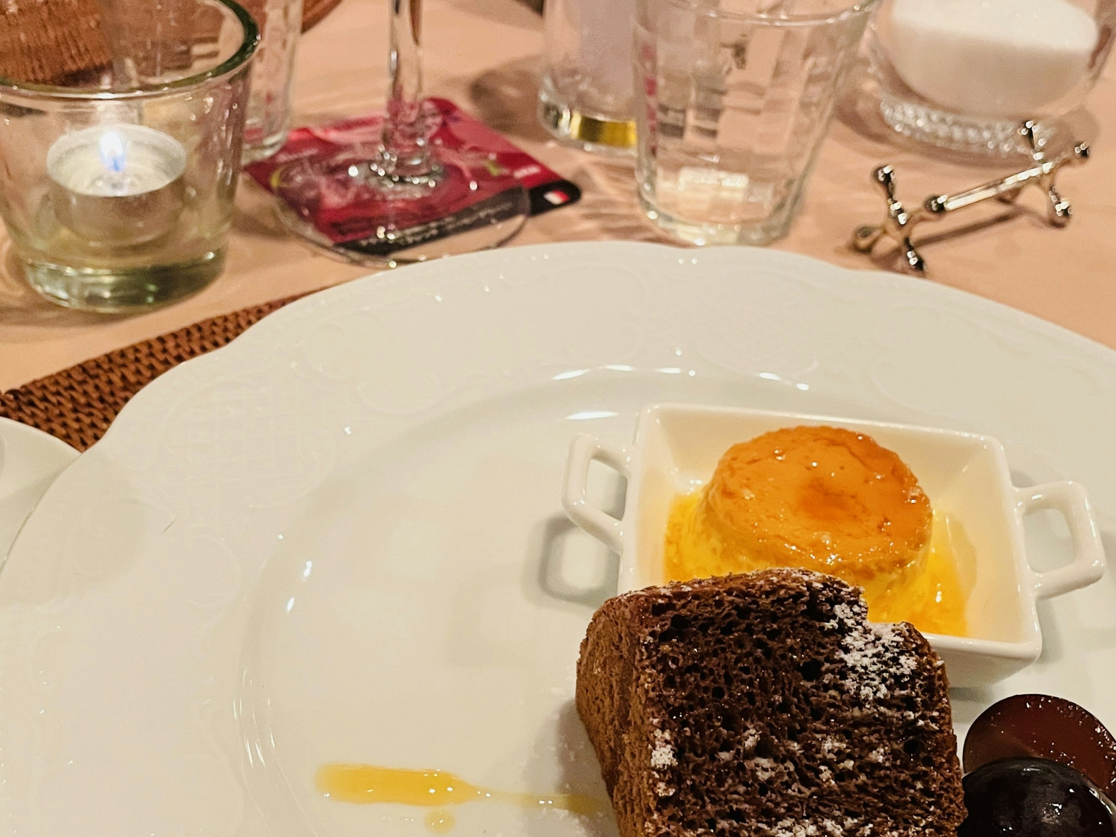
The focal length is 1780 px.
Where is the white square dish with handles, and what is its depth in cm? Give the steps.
Pixel: (933, 464)
Endpoints: (568, 455), (1101, 573)
Span in the image = sqrt((1101 - 568)^2 + (573 - 455)^2) = 546 px
True span ≈ 11.9 cm
Depth = focal length * true span / span in the image = 1780 * 11.9 / 546 = 38.8 cm
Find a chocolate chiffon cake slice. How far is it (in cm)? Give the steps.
Pixel: (764, 720)
Endpoints: (579, 684), (955, 757)
Span in the image = sqrt((955 - 579)^2 + (757 - 684)^2) = 383 px
True span ≈ 7.3 cm
Depth = focal length * true span / span in the image = 1780 * 7.3 / 383 = 33.9 cm
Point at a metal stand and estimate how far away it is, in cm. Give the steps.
Pixel: (966, 198)
Endpoints: (854, 237), (1088, 155)
Span in the image = sqrt((1088 - 854)^2 + (237 - 155)^2) = 248 px
True span ≈ 6.9 cm
Depth = focal length * true span / span in the image = 1780 * 6.9 / 248 = 49.5 cm
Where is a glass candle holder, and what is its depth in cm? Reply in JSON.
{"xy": [105, 129], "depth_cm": 45.8}
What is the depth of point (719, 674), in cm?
33.9
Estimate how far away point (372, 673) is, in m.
0.37
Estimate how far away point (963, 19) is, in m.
0.52
